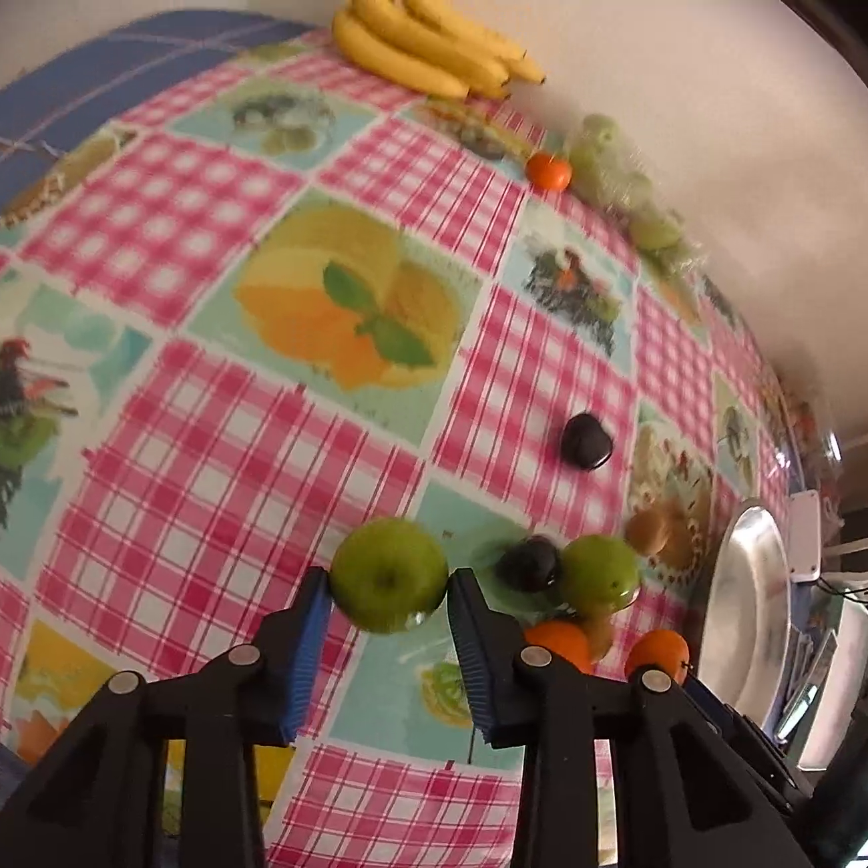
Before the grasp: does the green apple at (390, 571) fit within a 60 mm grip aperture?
yes
